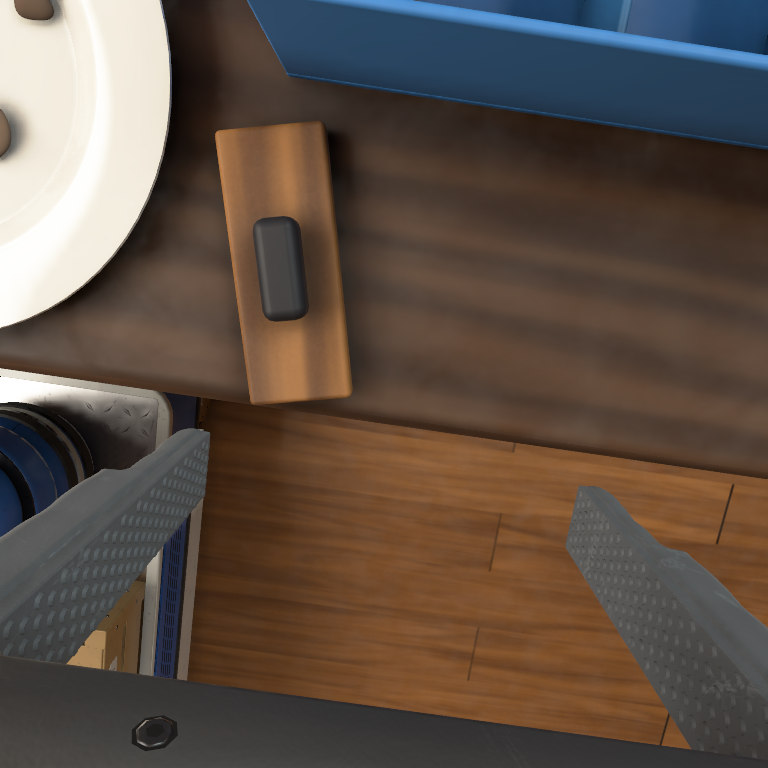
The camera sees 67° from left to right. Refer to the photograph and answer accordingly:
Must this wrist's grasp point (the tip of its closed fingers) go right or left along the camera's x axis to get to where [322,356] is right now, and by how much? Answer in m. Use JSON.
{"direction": "left", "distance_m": 0.035}

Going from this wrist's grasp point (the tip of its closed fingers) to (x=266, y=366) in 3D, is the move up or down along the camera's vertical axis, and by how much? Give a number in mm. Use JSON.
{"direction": "up", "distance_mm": 47}

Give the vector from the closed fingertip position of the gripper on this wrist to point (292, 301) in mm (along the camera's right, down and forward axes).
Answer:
(-46, -77, 76)

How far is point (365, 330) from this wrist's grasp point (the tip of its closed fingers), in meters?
0.131

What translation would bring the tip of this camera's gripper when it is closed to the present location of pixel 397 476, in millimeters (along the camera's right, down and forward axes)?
(25, 148, 960)

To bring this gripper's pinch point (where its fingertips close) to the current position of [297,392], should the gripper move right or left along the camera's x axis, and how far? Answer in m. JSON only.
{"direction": "left", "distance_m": 0.048}

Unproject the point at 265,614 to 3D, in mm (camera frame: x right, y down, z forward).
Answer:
(-250, 487, 1229)

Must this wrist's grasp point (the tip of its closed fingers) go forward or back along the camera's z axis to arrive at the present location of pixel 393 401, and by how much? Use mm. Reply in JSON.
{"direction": "forward", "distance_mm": 120}

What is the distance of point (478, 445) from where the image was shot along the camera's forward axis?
1150mm

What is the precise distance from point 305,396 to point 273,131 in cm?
13.3

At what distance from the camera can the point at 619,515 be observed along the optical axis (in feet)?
0.586

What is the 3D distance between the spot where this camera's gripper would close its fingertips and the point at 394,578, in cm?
106.9

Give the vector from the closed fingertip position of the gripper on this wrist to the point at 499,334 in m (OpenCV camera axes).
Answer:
(0.060, -0.064, 0.111)

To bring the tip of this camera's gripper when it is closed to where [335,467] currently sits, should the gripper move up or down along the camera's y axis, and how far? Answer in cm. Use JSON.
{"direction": "down", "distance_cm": 13.0}

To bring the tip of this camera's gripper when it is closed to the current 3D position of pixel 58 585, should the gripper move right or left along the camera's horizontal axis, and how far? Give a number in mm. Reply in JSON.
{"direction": "left", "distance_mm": 64}

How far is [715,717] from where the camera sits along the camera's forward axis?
0.375 feet

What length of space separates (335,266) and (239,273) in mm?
49

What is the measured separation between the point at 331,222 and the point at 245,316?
0.066m

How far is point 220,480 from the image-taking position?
117.2 cm

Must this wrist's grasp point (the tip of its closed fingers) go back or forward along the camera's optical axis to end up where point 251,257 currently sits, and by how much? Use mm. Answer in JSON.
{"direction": "forward", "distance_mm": 91}
